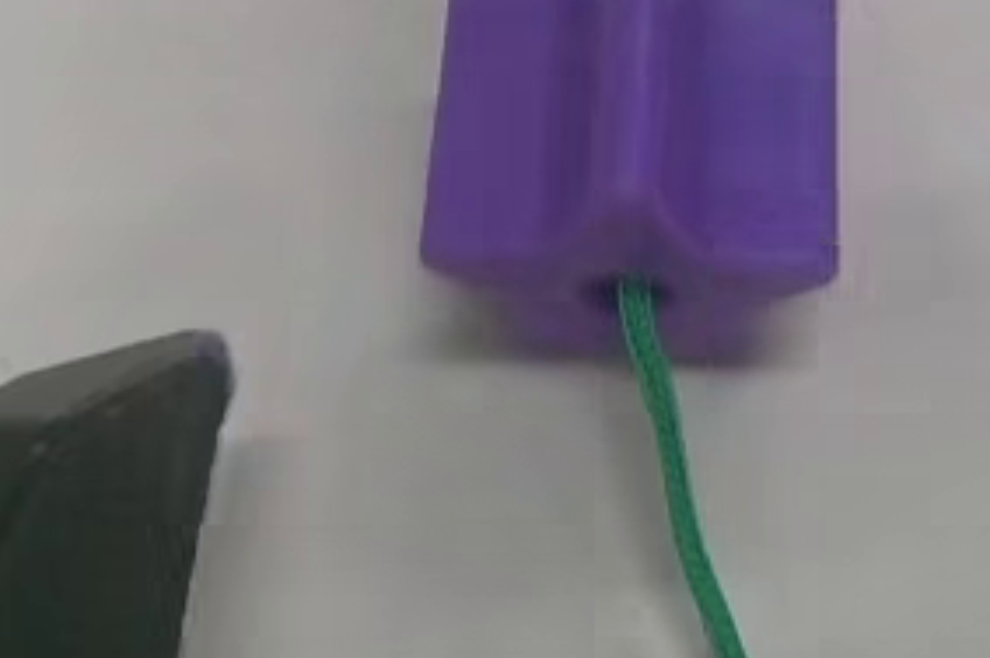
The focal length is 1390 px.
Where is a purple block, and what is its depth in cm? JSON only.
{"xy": [638, 85], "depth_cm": 10.3}
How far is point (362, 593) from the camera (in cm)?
11.2
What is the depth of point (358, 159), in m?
0.131
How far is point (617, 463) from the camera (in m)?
0.116
